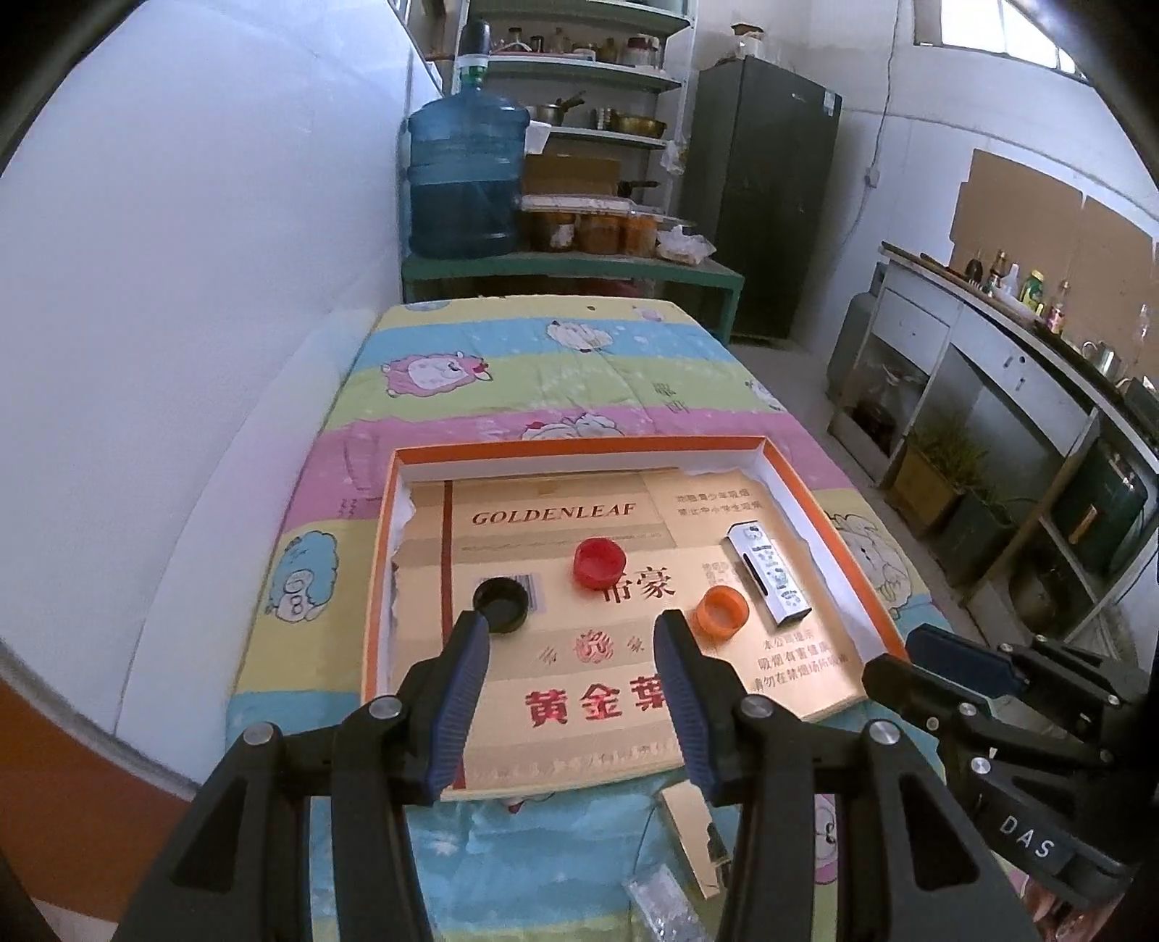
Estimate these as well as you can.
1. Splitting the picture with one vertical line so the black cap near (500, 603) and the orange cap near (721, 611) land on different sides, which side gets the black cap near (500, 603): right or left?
left
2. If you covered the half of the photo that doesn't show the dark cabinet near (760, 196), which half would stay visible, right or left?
right
